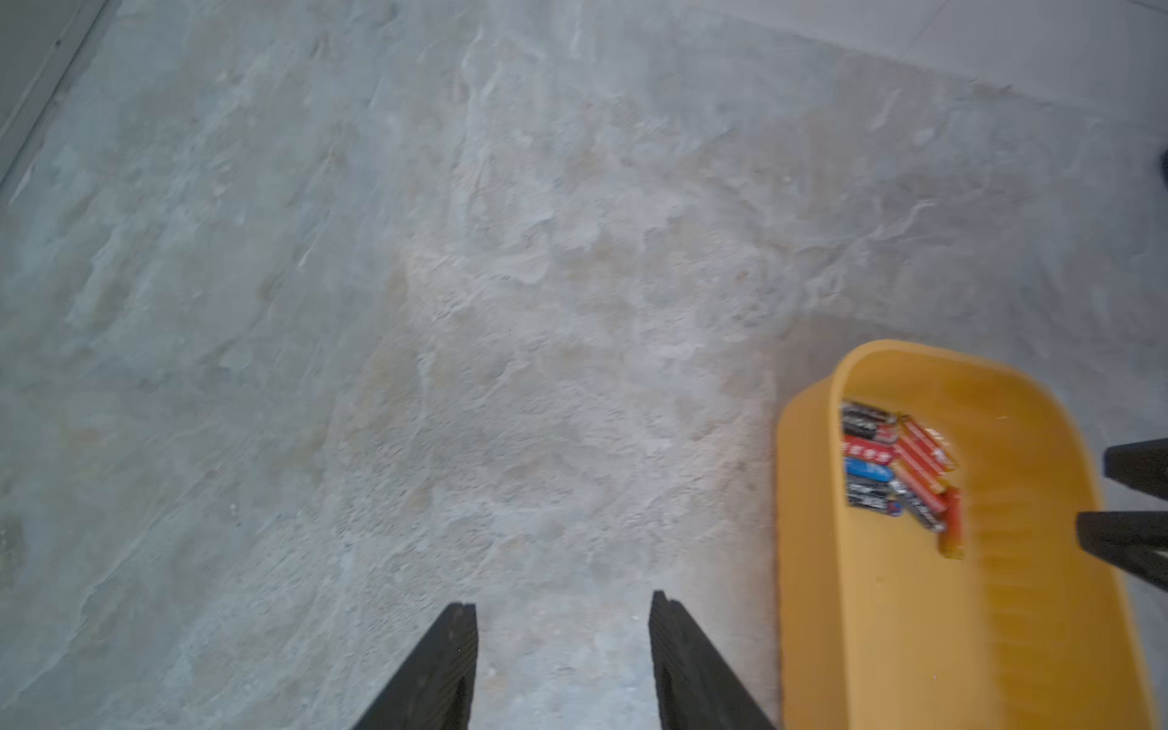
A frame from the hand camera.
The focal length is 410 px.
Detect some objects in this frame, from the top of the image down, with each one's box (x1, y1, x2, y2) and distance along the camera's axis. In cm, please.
- yellow plastic bin: [777, 341, 1156, 730]; 24.2 cm
- battery: [841, 412, 897, 444]; 27.0 cm
- battery: [900, 416, 958, 471]; 27.8 cm
- battery: [843, 435, 895, 466]; 26.6 cm
- battery: [844, 457, 894, 482]; 26.4 cm
- battery: [891, 460, 946, 515]; 26.9 cm
- battery: [846, 474, 890, 496]; 26.2 cm
- battery: [889, 479, 946, 533]; 26.5 cm
- battery: [938, 488, 965, 559]; 26.2 cm
- battery: [847, 494, 902, 516]; 26.1 cm

